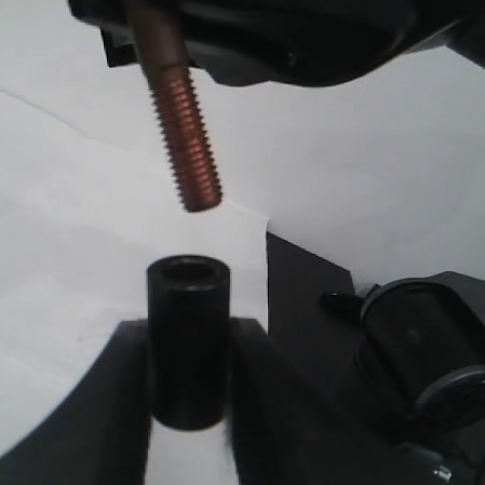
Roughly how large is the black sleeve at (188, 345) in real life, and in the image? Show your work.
Actual size: about 3.5 cm
Opposite edges: (188, 255), (188, 430)
Size in pixels = 430 - 255 = 175 px
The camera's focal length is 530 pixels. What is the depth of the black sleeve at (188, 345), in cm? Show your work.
Depth = focal length * actual size / size in pixels = 530 * 3.5 / 175 = 10.6 cm
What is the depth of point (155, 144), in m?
0.681
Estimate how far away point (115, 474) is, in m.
0.066
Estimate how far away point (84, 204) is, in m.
0.573
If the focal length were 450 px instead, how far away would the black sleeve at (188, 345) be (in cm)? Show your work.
Depth = focal length * actual size / size in pixels = 450 * 3.5 / 175 = 9.0 cm
